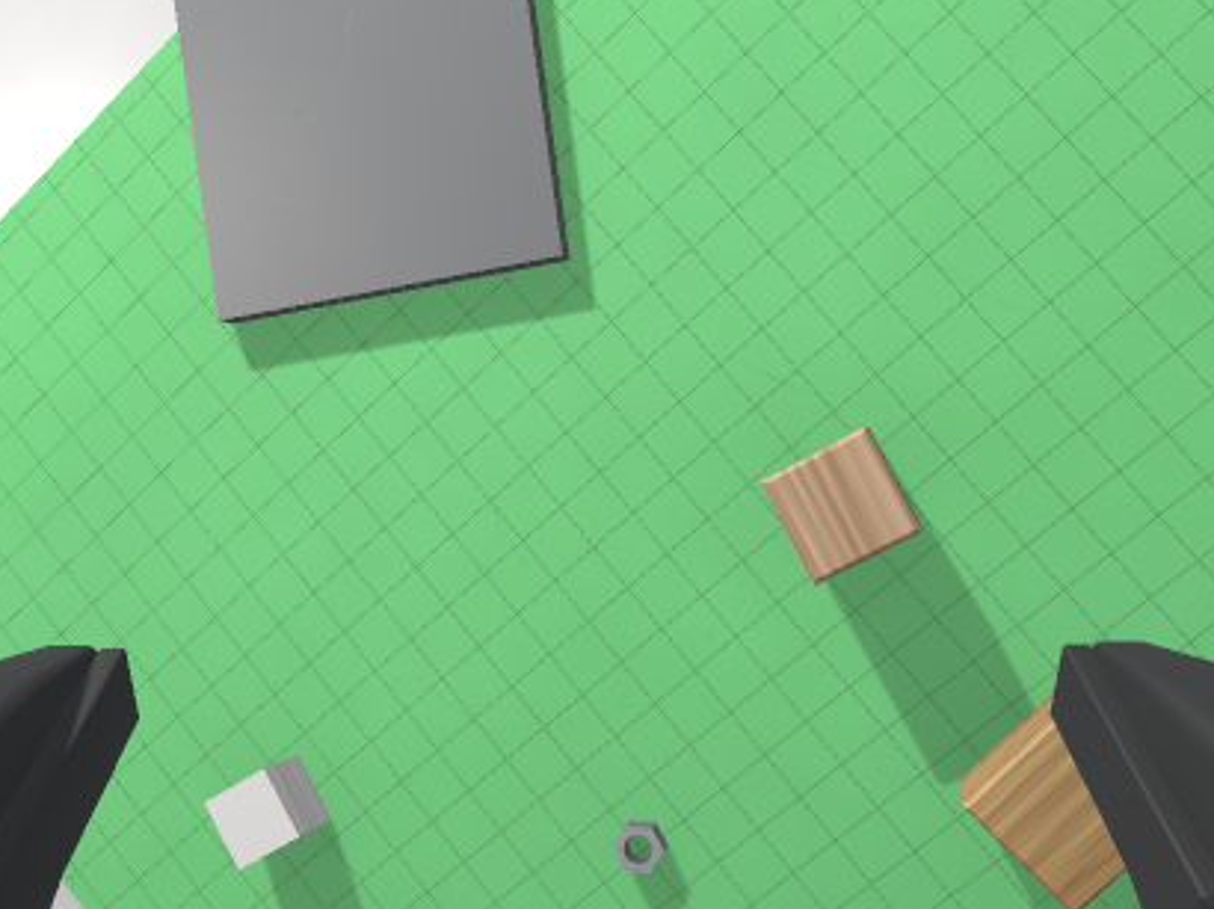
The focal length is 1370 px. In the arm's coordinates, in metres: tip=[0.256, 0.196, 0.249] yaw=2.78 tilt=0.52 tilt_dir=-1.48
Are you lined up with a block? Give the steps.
Block: pixel (842, 504)
Going straight down, the gripper lands at: (831, 552)
Gap right in the picture: about 0.003 m
Gap up in the picture: about 0.013 m
Picture right, in the arm's axes = (cos(yaw), sin(yaw)) = (cos(2.78), sin(2.78)) = (-0.935, 0.354)
Picture up, in the arm's axes = (-sin(yaw), cos(yaw)) = (-0.354, -0.935)
Move = gap right * picture right + gap up * picture up = 0.003 * (-0.935, 0.354) + 0.013 * (-0.354, -0.935) = (-0.007, -0.011) m
Target = tip + move = (0.256, 0.196) + (-0.007, -0.011) = (0.249, 0.185) m
Distance to move = sqrt((-0.007)^2 + (-0.011)^2) = 0.013 m
Lined up (within 0.02 m)? 0.013 < 0.02, so yes
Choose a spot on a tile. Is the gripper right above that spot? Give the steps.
Tile: pixel (371, 105)
Going straight down, the gripper lands at: (831, 552)
Gap right in the picture: about -0.132 m
Gap up in the picture: about 0.128 m
Picture right, in the arm's axes = (cos(yaw), sin(yaw)) = (cos(2.78), sin(2.78)) = (-0.935, 0.354)
Picture up, in the arm's axes = (-sin(yaw), cos(yaw)) = (-0.354, -0.935)
Move = gap right * picture right + gap up * picture up = -0.132 * (-0.935, 0.354) + 0.128 * (-0.354, -0.935) = (0.078, -0.166) m
Target = tip + move = (0.256, 0.196) + (0.078, -0.166) = (0.334, 0.030) m
Distance to move = sqrt(0.078^2 + (-0.166)^2) = 0.183 m
Lined up (within 0.02 m)? 0.183 >= 0.02, so no
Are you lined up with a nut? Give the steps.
Nut: pixel (635, 860)
Going straight down, the gripper lands at: (831, 552)
Gap right in the picture: about -0.057 m
Gap up in the picture: about -0.088 m
Picture right, in the arm's axes = (cos(yaw), sin(yaw)) = (cos(2.78), sin(2.78)) = (-0.935, 0.354)
Picture up, in the arm's axes = (-sin(yaw), cos(yaw)) = (-0.354, -0.935)
Move = gap right * picture right + gap up * picture up = -0.057 * (-0.935, 0.354) + (-0.088) * (-0.354, -0.935) = (0.084, 0.062) m
Target = tip + move = (0.256, 0.196) + (0.084, 0.062) = (0.340, 0.258) m
Distance to move = sqrt(0.084^2 + 0.062^2) = 0.104 m
Lined up (within 0.02 m)? 0.104 >= 0.02, so no
